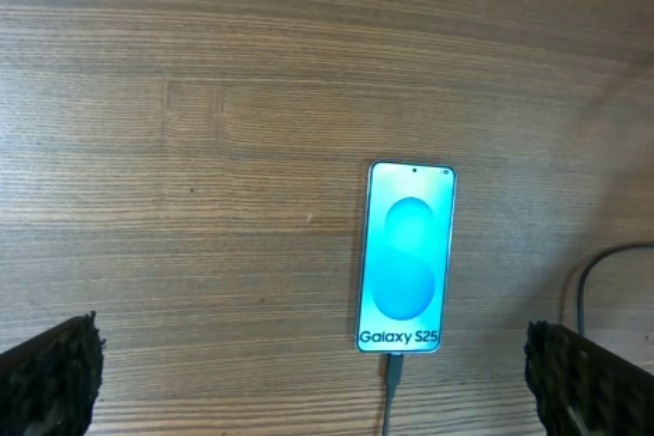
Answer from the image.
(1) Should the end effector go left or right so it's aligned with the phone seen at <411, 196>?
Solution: right
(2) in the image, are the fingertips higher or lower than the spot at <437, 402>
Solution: higher
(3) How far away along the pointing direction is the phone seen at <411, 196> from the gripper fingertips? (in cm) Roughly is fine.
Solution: 24
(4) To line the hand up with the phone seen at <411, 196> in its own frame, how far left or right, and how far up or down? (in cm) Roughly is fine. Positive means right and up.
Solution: [7, -9]
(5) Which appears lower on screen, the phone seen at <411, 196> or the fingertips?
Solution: the fingertips
